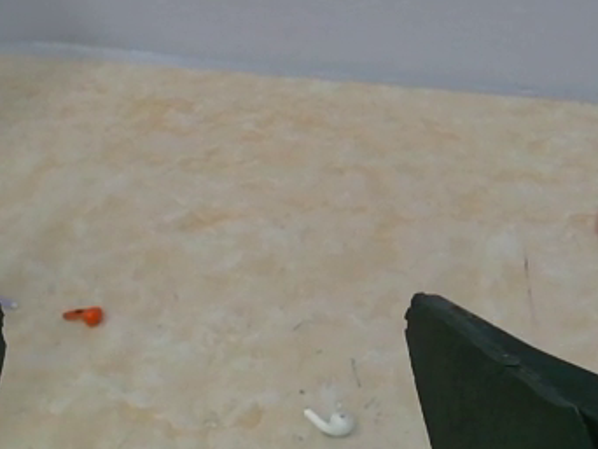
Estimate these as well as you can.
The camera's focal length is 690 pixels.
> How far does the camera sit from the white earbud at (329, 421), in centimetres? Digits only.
43.9
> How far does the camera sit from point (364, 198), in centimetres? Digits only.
60.4
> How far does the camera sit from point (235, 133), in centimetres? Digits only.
69.5
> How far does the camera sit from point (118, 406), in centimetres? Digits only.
45.6
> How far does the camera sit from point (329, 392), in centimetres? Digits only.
45.7
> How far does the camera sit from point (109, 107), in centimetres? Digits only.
75.4
